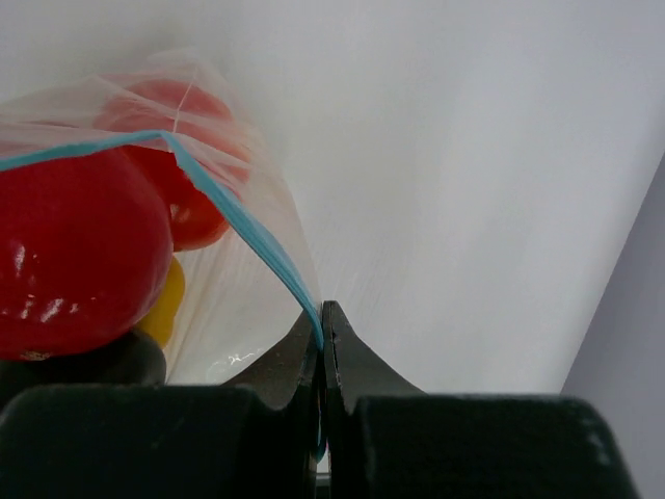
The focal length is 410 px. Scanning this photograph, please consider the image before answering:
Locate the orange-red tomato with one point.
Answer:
(192, 213)

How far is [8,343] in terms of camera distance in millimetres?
122

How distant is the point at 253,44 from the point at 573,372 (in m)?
0.56

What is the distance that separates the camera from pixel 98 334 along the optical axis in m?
0.14

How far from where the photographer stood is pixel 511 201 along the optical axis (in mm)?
396

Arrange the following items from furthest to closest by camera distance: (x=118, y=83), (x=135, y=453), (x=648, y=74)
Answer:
1. (x=648, y=74)
2. (x=118, y=83)
3. (x=135, y=453)

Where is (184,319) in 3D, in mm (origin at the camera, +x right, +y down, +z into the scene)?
(-100, 45, 273)

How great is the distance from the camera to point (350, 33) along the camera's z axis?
0.914 feet

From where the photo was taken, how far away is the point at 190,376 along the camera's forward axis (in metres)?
0.29

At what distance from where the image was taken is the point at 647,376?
495 mm

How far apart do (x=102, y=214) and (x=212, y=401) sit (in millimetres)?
116

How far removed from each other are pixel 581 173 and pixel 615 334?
23.7 cm

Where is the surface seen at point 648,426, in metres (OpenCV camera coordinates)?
(0.379, 0.208, 0.482)

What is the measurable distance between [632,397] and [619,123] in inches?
13.15

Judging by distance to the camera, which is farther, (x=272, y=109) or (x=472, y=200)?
(x=472, y=200)

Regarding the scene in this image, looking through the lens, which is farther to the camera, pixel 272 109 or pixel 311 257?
pixel 311 257

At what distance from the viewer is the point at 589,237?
0.47 metres

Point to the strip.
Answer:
[250, 234]

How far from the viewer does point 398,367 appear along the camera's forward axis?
0.38 meters
